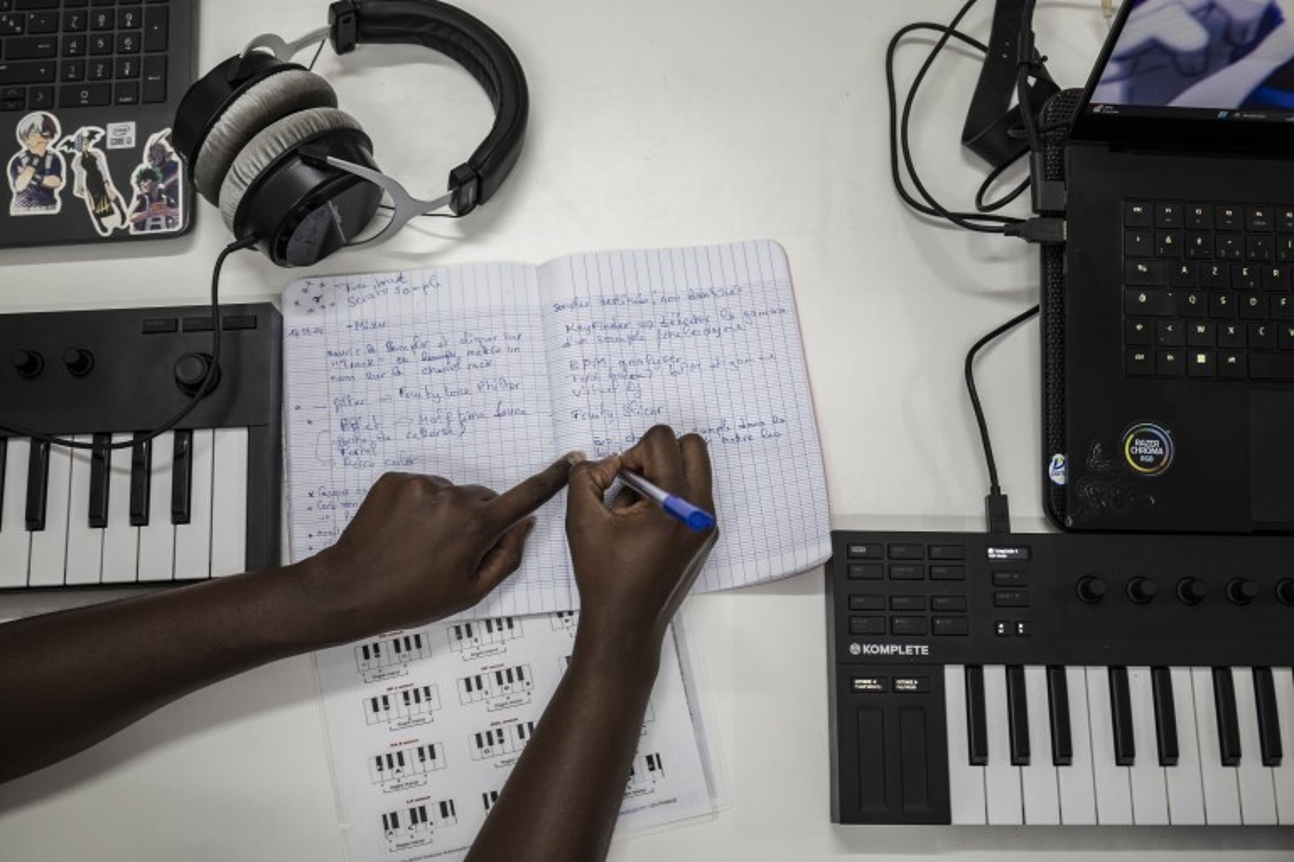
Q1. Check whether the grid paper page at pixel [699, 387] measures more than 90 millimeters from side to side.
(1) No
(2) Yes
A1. (2) Yes

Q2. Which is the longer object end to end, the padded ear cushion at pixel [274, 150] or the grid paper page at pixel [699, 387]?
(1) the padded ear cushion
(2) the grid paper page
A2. (2) the grid paper page

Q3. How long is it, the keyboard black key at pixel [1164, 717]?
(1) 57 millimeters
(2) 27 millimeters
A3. (1) 57 millimeters

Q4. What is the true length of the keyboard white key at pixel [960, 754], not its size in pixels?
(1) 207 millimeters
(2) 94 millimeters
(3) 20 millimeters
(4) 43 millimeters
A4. (2) 94 millimeters

